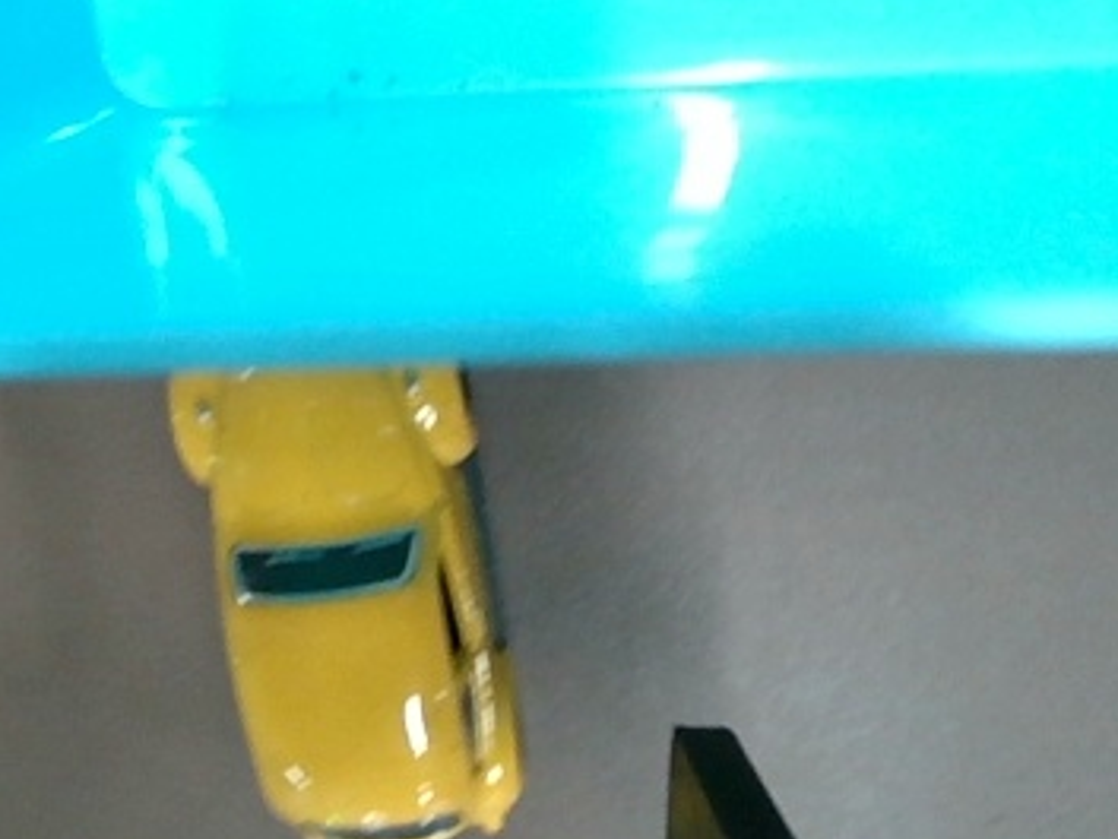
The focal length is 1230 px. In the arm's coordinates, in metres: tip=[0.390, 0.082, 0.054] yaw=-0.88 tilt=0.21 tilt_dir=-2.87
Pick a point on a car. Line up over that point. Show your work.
Car: at (349, 631)
Spot straight below the gripper: (335, 681)
Gap right in the picture ≈ 0.003 m
Gap up in the picture ≈ 0.009 m
Picture right, in the arm's axes = (cos(yaw), sin(yaw)) = (cos(-0.88), sin(-0.88)) = (0.637, -0.771)
Picture up, in the arm's axes = (-sin(yaw), cos(yaw)) = (0.771, 0.637)
Move = gap right * picture right + gap up * picture up = 0.003 * (0.637, -0.771) + 0.009 * (0.771, 0.637) = (0.009, 0.003) m
Target = tip + move = (0.390, 0.082) + (0.009, 0.003) = (0.399, 0.085) m
Length of the move = sqrt(0.009^2 + 0.003^2) = 0.009 m
Already lined up (within 0.02 m)? 0.009 < 0.02, so yes
